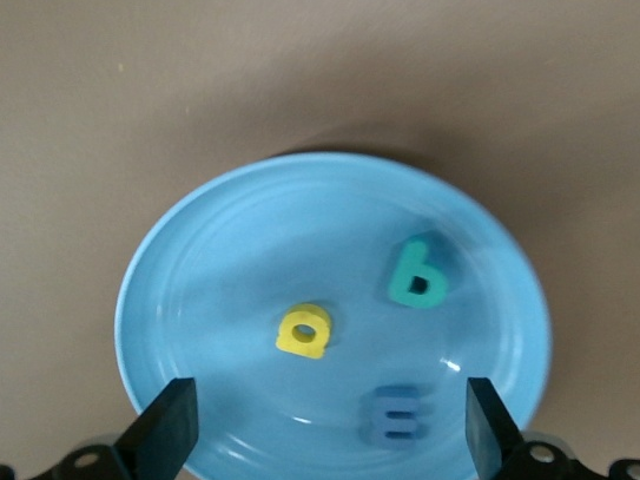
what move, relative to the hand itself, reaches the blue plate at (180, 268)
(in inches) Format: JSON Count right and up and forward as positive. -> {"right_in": -2.9, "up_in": 1.3, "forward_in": 2.0}
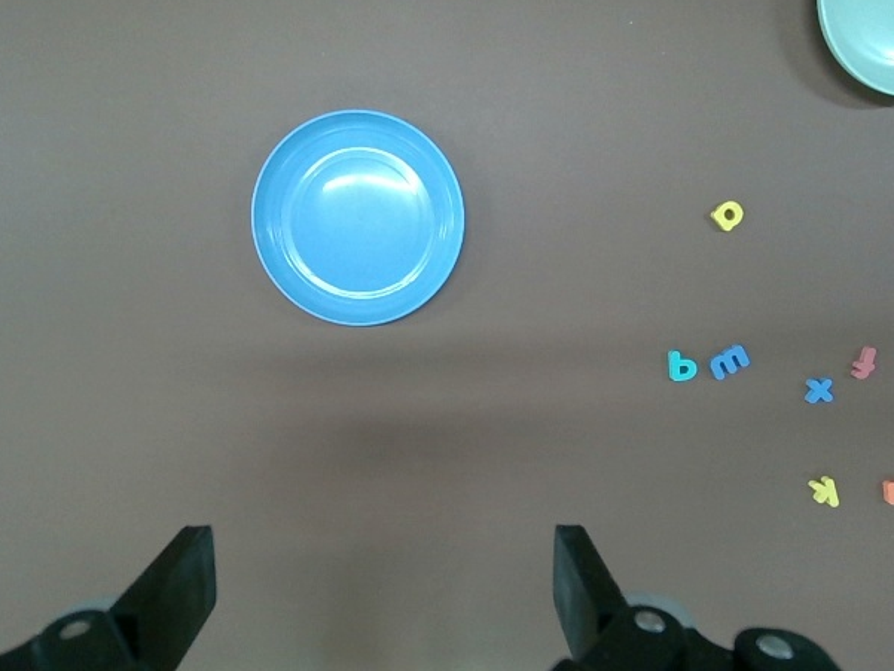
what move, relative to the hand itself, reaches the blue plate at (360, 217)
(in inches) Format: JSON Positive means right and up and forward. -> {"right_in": -1.9, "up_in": 4.9, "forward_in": 15.7}
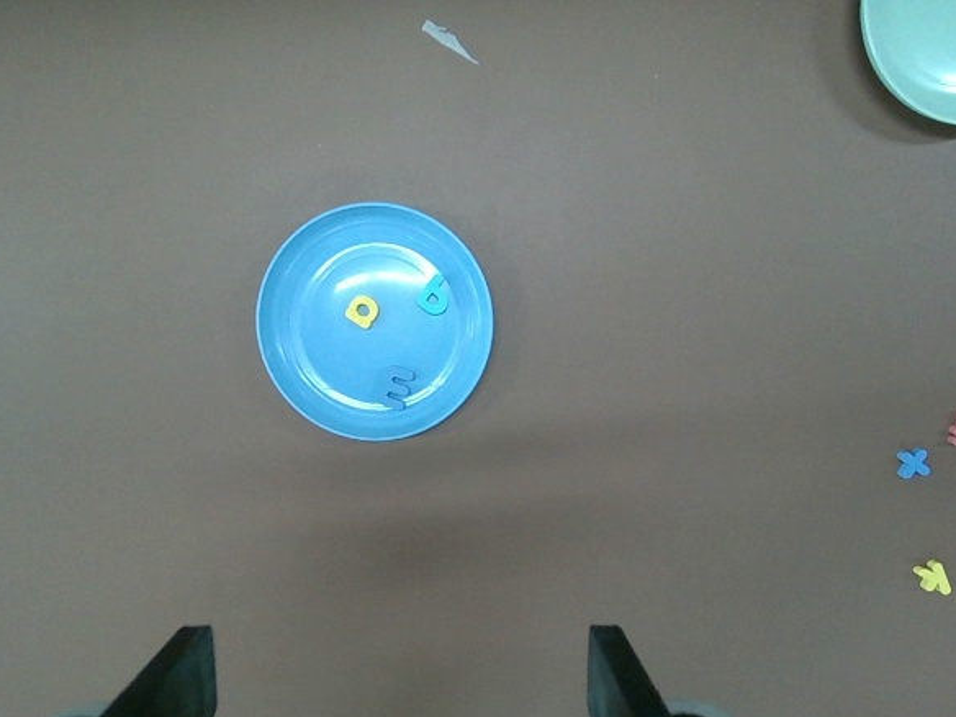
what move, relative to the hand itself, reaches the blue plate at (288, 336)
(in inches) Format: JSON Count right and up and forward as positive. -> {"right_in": -4.8, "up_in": 3.3, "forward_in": 15.2}
